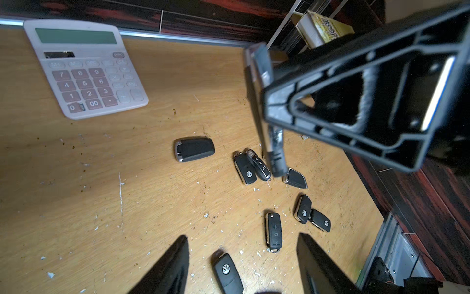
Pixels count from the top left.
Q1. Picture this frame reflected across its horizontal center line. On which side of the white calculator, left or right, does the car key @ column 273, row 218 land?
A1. Right

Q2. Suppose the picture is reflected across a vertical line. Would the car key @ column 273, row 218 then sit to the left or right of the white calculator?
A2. Left

